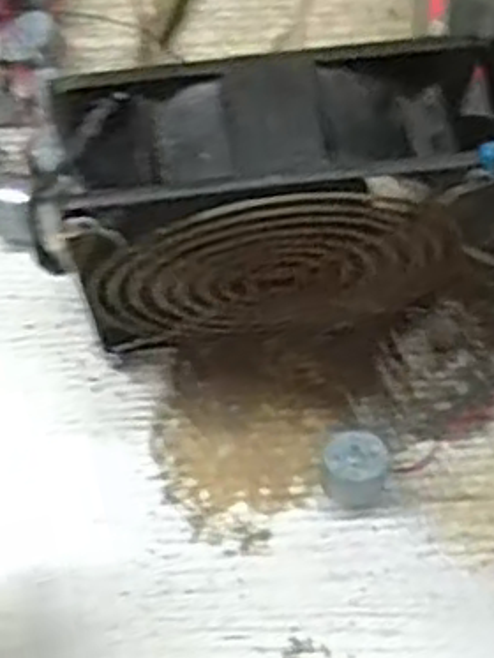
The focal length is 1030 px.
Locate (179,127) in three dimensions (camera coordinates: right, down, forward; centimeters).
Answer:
(-1.9, -5.4, 28.0)

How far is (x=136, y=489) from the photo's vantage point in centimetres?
35.9

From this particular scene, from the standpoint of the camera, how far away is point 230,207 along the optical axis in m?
0.279

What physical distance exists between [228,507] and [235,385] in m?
0.045

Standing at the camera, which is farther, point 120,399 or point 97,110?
point 120,399

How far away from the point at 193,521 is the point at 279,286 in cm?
9.0

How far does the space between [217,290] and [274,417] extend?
0.065m

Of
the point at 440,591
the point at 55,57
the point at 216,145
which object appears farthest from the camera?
the point at 55,57

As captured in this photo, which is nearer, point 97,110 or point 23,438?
point 97,110

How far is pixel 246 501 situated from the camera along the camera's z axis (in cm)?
35.9

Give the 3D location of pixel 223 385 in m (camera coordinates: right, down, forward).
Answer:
(-0.009, 0.021, 0.374)

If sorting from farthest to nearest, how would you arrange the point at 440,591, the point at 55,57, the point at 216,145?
1. the point at 55,57
2. the point at 440,591
3. the point at 216,145

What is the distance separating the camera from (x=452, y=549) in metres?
0.357

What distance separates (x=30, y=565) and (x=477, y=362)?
0.177 meters

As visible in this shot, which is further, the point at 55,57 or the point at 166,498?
the point at 55,57

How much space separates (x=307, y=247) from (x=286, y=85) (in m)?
0.049

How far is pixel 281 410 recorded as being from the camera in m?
0.370

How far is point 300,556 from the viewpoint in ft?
1.164

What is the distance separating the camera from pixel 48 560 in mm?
348

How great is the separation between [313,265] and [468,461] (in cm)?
10.2

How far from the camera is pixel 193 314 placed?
0.338m

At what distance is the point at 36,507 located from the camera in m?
0.356

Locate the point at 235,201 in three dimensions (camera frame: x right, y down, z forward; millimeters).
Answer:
(-3, -34, 277)
